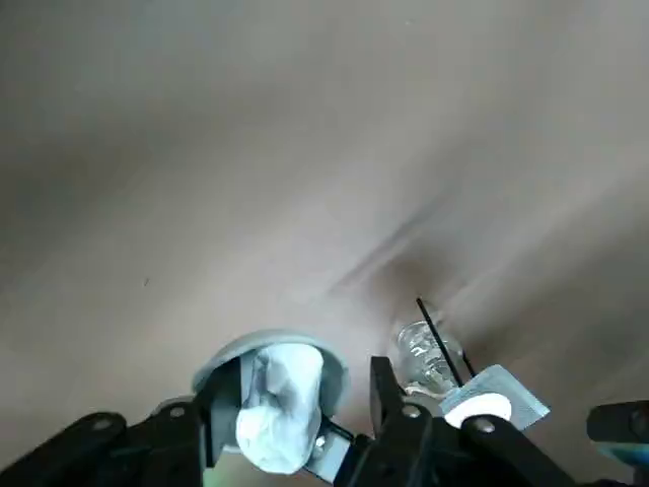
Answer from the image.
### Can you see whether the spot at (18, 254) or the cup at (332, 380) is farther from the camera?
The spot at (18, 254)

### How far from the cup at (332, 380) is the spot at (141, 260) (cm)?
27.0 centimetres

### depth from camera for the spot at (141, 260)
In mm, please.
372 millimetres

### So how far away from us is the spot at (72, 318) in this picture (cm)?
38.4 centimetres

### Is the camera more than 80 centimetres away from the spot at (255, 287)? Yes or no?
No

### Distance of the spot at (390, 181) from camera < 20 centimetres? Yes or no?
No

